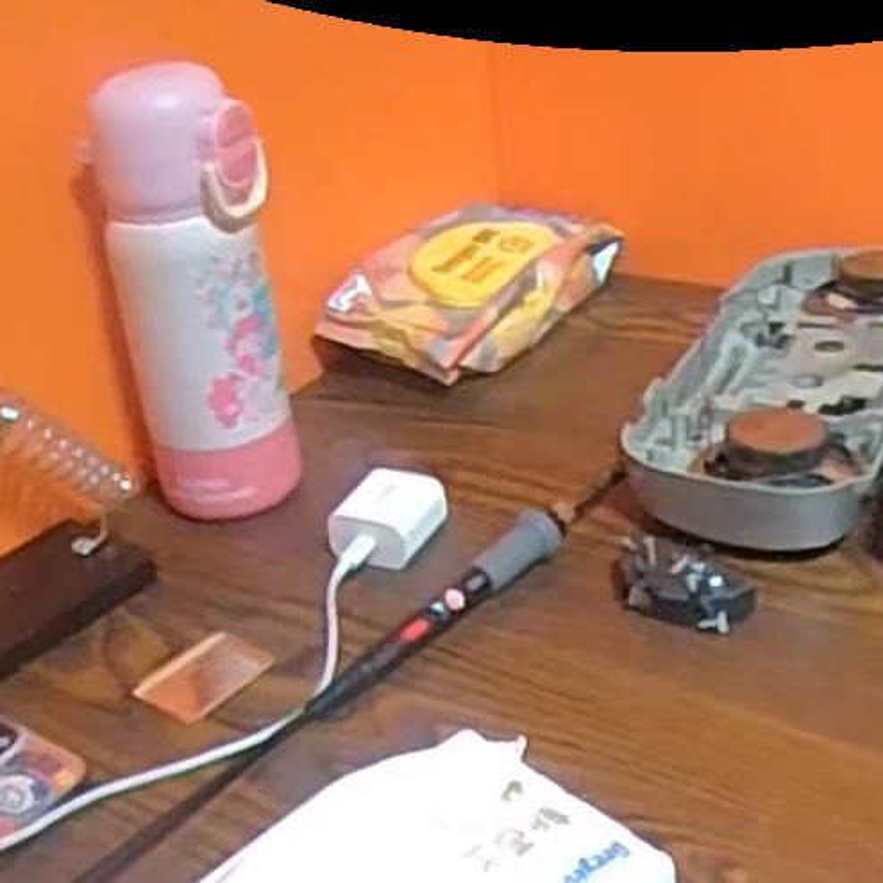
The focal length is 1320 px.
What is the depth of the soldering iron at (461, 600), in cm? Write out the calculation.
Edge pixels: (328, 714), (619, 464)
Physical span across the line of sight ≈ 16.3 cm
Apparent span = √((619 − 328)² + (714 − 464)²) = 384 px
Distance = focal length × physical span / apparent span = 1320 × 16.3 / 384 = 56.0 cm
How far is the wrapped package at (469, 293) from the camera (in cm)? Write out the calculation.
Edge pixels: (315, 333), (622, 233)
Physical span across the line of sight ≈ 19.2 cm
Apparent span = √((622 − 315)² + (333 − 233)²) = 323 px
Distance = focal length × physical span / apparent span = 1320 × 19.2 / 323 = 78.5 cm
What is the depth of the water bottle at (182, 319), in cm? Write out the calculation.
Edge pixels: (158, 62), (247, 517)
Physical span across the line of sight ≈ 21.4 cm
Apparent span = √((247 − 158)² + (517 − 62)²) = 464 px
Distance = focal length × physical span / apparent span = 1320 × 21.4 / 464 = 60.9 cm
